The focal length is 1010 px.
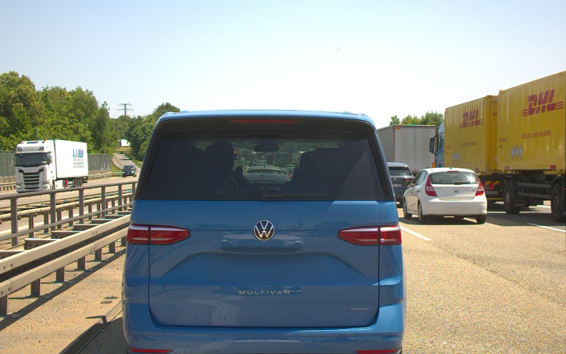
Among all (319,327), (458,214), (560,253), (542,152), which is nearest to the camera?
(319,327)

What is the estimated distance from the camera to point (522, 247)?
19094mm

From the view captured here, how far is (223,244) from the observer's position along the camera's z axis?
20.4 ft

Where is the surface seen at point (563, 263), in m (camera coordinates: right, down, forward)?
(4.45, 1.41, 15.92)

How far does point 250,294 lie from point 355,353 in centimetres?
74

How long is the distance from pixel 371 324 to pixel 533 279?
25.8 feet

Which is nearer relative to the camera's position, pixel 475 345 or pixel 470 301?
pixel 475 345

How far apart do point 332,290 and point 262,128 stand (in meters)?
1.09

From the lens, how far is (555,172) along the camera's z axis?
28.3 meters

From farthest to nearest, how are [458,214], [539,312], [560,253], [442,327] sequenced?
[458,214] > [560,253] > [539,312] > [442,327]

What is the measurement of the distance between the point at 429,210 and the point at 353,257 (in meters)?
20.9

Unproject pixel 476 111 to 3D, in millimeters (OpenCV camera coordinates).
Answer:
(7347, -2315, 38015)

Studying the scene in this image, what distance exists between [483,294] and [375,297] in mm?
5986

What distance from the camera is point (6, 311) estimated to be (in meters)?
9.35

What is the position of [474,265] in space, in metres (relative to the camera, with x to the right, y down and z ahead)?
(2.96, 1.39, 15.49)

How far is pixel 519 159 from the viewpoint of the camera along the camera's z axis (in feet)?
105

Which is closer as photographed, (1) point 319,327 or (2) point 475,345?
(1) point 319,327

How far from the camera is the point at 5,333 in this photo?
8547 millimetres

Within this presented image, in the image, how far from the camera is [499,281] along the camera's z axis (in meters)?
13.2

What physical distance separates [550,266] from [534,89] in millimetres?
15705

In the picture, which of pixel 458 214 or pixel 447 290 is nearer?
pixel 447 290

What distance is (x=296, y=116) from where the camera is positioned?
265 inches

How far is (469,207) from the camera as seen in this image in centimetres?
2601
